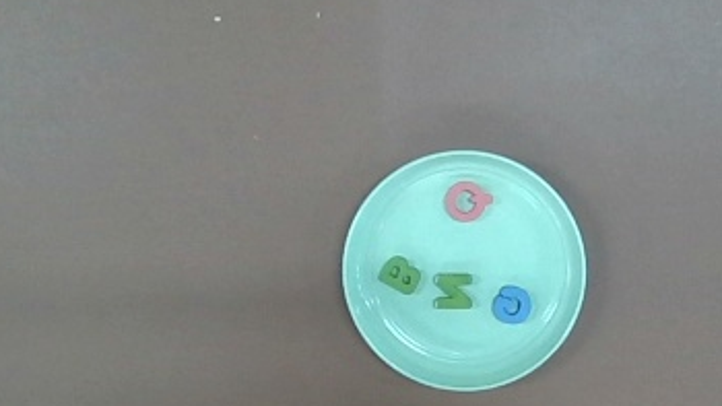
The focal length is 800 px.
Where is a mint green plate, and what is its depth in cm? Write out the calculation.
Pixel: (465, 262)
Endpoints: (343, 271), (584, 271)
Size in pixels = 584 - 343 = 241 px
Physical size ~ 19.7 cm
Depth = focal length * physical size / size in pixels = 800 * 19.7 / 241 = 65.4 cm
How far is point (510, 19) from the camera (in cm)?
63.1
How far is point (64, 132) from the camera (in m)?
0.663
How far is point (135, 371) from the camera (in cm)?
70.3
